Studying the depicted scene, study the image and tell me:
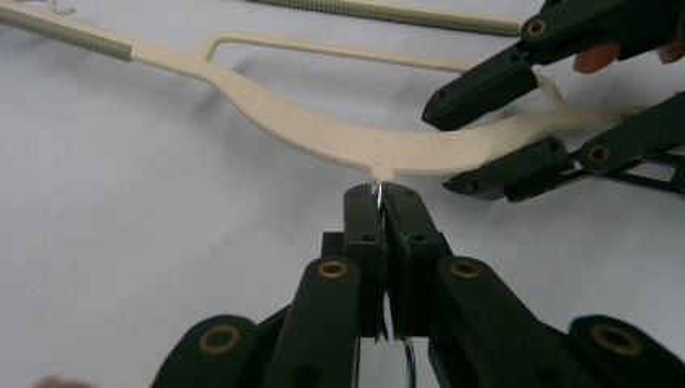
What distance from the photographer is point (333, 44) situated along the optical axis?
0.16 meters

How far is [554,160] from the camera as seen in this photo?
92 mm

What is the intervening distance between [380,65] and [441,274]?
13.3cm

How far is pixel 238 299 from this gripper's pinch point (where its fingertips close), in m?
0.06

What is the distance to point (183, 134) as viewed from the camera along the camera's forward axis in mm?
151

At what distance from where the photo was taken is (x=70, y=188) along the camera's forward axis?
0.453ft

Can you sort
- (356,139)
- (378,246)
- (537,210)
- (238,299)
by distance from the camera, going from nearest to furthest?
1. (378,246)
2. (356,139)
3. (238,299)
4. (537,210)

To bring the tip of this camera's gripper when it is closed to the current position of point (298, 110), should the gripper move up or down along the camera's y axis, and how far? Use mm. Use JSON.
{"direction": "up", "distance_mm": 32}

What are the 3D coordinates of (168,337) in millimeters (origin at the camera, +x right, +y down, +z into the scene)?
(-60, 50, 121)

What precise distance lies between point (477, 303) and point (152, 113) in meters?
0.15

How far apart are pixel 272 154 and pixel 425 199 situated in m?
0.07

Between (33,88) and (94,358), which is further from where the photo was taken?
(33,88)

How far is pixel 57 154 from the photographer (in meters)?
0.14

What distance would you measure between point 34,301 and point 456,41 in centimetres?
21.5

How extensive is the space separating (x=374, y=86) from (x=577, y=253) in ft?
0.38

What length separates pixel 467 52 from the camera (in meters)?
0.18

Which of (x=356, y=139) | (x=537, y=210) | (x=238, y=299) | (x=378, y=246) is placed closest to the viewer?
(x=378, y=246)

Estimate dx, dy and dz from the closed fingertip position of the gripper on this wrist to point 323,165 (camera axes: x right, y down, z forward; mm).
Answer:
(-18, -20, 36)

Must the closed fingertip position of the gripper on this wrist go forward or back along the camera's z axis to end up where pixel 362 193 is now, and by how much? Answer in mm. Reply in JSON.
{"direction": "back", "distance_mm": 20}

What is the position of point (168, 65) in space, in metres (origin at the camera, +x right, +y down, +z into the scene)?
(-0.061, -0.045, 0.122)

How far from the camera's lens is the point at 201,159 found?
0.483ft

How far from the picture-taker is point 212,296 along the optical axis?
127 mm

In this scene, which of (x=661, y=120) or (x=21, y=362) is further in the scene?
(x=21, y=362)

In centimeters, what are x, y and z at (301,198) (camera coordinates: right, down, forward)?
(-1.7, 0.2, 14.4)

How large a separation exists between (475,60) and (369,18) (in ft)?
0.20

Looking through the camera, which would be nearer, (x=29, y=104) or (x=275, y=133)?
(x=275, y=133)

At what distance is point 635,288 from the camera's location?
5.50 inches
